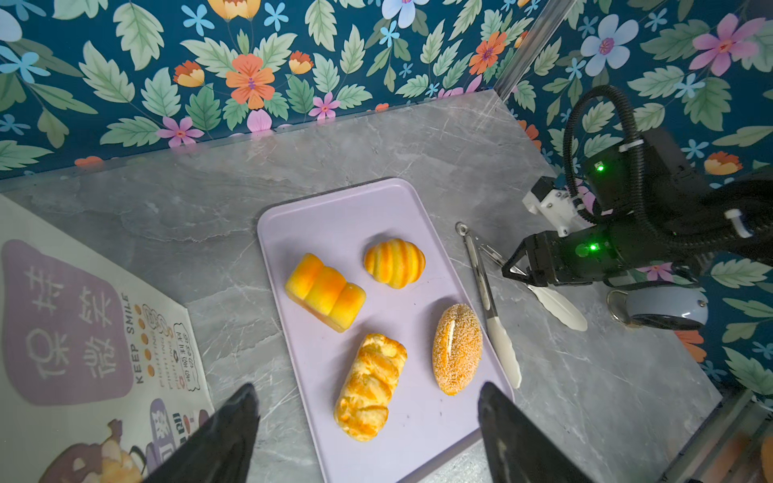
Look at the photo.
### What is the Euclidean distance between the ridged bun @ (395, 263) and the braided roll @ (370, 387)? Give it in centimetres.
15.2

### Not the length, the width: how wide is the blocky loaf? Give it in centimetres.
5.6

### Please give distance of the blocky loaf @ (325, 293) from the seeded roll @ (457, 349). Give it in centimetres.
18.4

